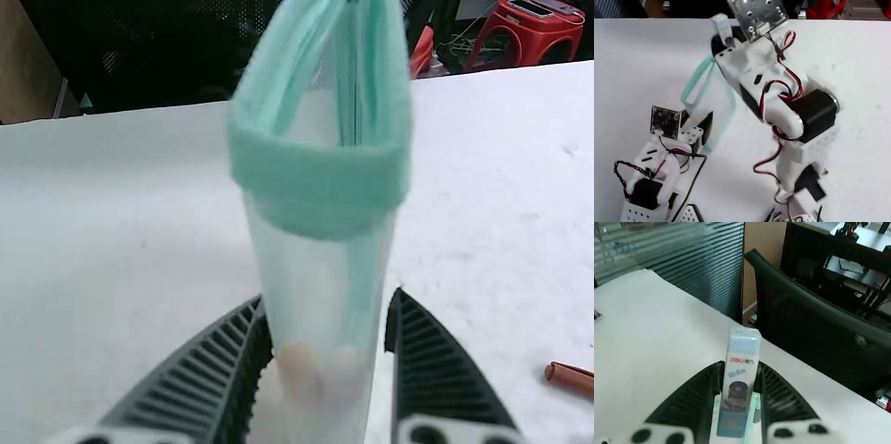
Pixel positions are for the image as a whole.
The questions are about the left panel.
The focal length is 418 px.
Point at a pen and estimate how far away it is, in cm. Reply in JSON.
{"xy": [568, 376], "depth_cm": 25.9}
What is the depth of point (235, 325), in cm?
11.4
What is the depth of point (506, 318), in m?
0.299
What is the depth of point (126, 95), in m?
0.648
